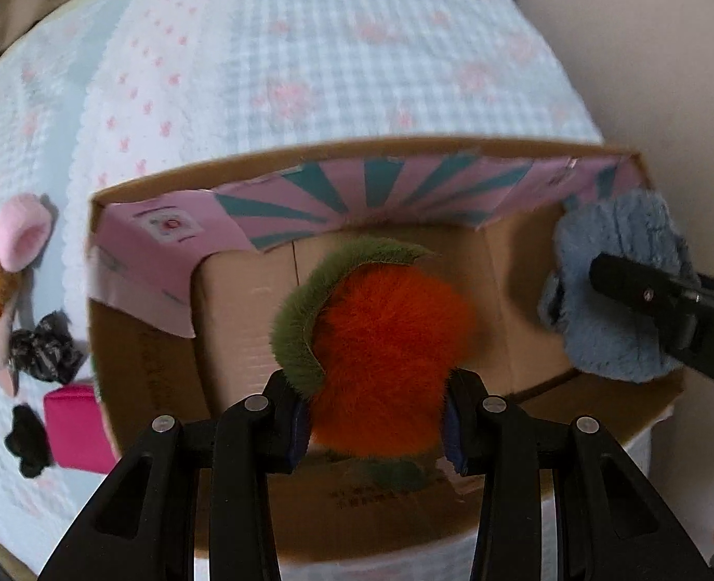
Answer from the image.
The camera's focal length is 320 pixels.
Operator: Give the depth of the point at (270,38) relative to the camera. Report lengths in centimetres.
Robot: Around 21 cm.
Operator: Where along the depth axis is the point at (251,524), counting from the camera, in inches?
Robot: Around 2 in.
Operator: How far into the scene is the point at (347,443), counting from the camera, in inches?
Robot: Around 4 in.
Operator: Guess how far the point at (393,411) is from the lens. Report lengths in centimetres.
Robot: Around 9 cm.
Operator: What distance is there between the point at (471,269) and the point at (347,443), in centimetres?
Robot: Around 17 cm.
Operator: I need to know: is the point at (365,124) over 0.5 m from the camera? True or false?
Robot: False.
